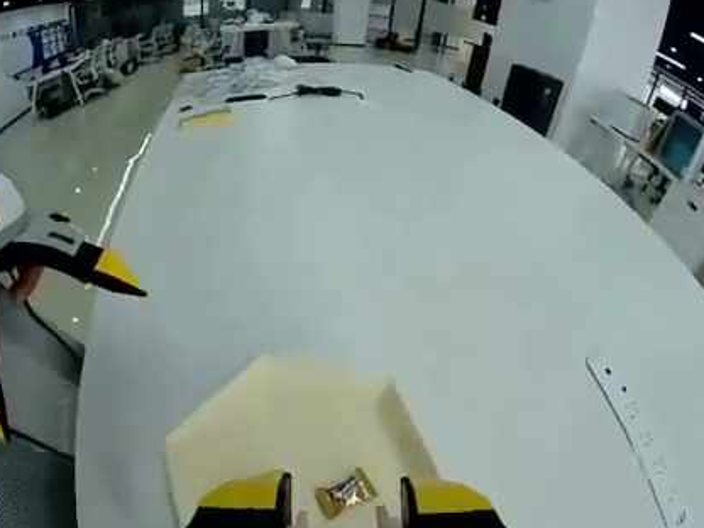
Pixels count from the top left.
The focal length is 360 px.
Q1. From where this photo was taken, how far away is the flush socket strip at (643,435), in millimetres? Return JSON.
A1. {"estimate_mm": 286}

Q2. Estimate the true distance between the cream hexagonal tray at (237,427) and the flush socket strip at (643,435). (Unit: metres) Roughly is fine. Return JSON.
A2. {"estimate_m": 0.46}

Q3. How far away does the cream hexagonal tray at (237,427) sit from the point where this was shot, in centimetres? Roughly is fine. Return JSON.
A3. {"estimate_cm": 27}

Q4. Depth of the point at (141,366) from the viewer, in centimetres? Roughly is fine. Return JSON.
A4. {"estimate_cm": 31}

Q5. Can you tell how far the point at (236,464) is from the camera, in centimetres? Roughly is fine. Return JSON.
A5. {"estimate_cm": 25}

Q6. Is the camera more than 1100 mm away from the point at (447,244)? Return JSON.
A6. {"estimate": false}

